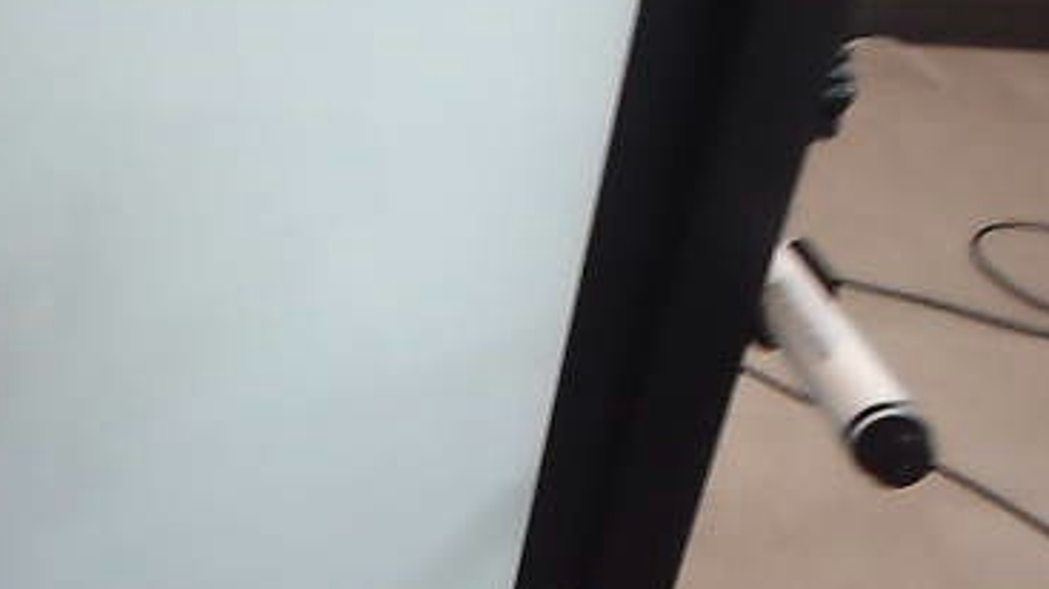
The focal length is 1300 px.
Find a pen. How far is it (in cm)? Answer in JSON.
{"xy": [844, 364], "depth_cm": 25.6}
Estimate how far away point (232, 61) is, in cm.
24.9
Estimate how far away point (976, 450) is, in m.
1.575
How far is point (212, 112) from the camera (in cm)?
25.4
